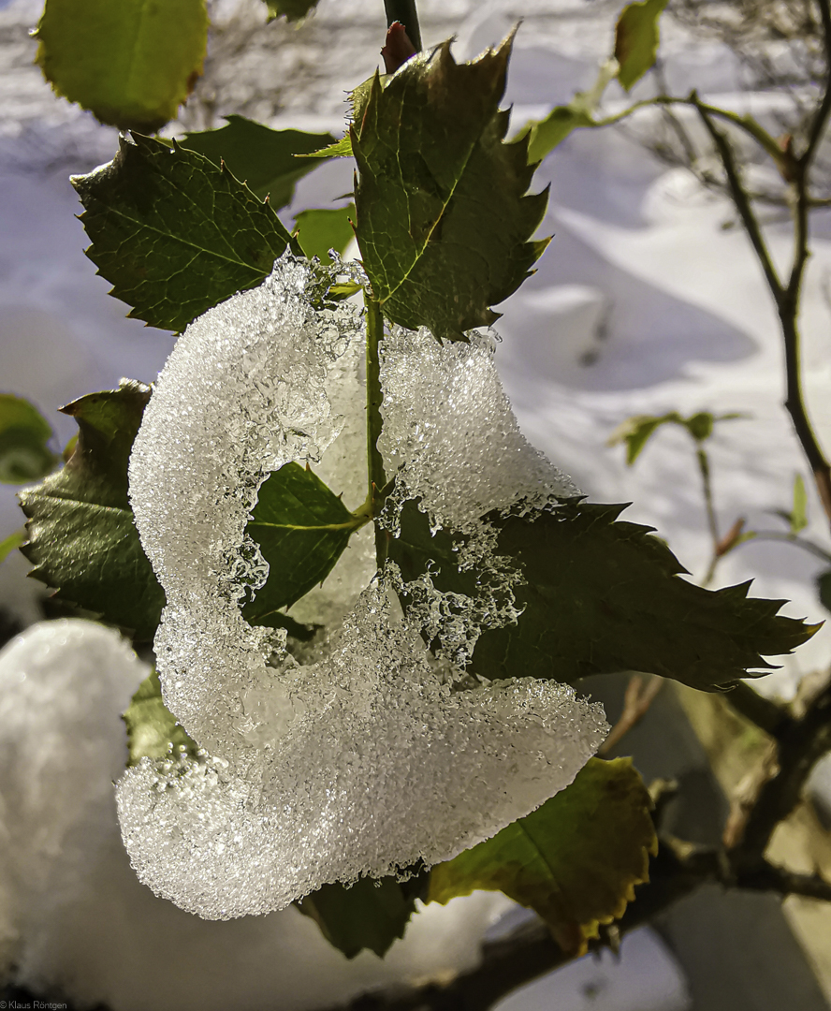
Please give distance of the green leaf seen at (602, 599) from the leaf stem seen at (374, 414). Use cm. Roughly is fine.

4 cm.

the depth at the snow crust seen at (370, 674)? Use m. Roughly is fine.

0.14 m.

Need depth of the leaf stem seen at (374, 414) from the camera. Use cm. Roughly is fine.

13 cm.

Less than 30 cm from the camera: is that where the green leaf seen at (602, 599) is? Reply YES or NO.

YES.

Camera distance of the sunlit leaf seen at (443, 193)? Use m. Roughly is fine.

0.11 m.

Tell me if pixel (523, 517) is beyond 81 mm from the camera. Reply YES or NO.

YES.

